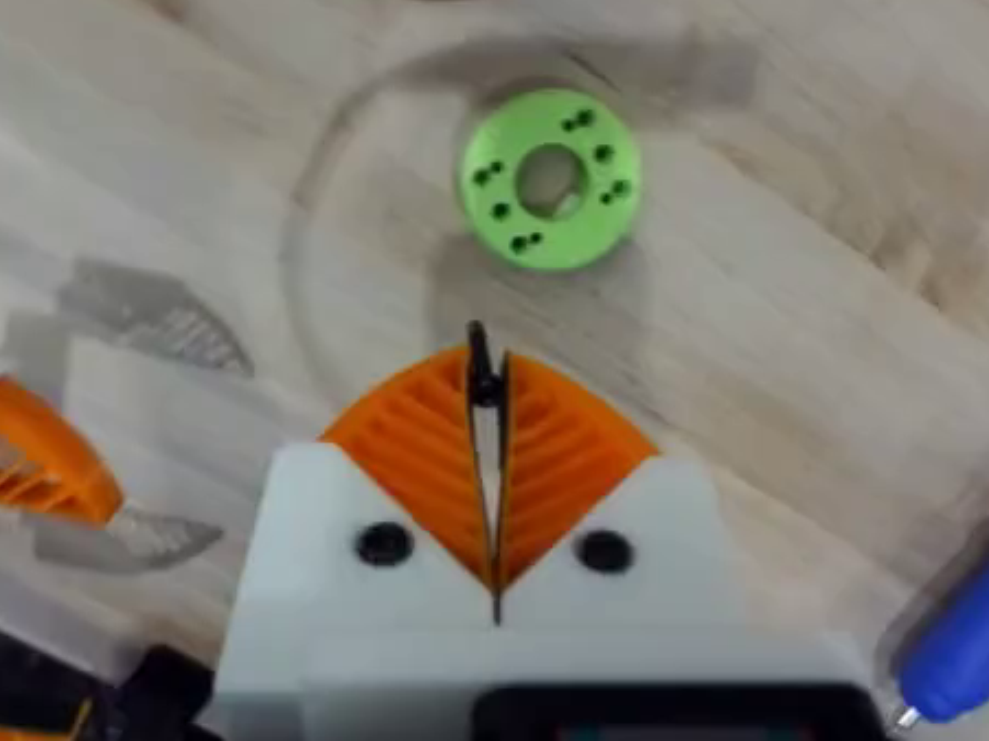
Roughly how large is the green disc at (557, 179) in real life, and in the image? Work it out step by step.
True span ≈ 8.8 cm
Opposite edges: (459, 179), (639, 179)
Apparent span = 639 - 459 = 180 px
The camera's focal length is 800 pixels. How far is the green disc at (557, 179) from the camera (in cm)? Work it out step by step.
Distance = focal length × true span / apparent span = 800 × 8.8 / 180 = 39.1 cm
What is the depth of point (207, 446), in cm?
44.3
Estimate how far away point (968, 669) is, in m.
0.46
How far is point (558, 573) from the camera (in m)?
0.13
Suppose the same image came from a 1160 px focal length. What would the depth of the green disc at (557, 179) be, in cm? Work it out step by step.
Distance = focal length × true span / apparent span = 1160 × 8.8 / 180 = 56.7 cm
